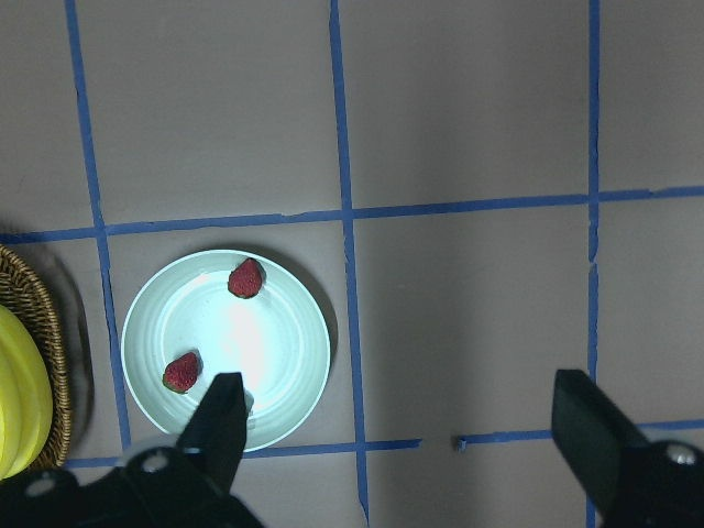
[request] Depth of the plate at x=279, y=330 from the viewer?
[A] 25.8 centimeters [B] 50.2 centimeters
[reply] [B] 50.2 centimeters
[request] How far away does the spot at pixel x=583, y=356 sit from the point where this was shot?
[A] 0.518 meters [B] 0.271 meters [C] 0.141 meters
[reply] [A] 0.518 meters
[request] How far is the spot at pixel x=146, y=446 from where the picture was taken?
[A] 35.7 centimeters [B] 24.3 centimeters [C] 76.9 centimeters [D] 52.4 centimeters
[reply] [D] 52.4 centimeters
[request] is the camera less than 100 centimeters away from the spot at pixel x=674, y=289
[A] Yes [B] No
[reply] [A] Yes
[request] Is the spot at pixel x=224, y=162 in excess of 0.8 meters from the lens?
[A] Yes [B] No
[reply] [B] No
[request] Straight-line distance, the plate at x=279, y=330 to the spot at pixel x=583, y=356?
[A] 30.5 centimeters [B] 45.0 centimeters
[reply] [A] 30.5 centimeters
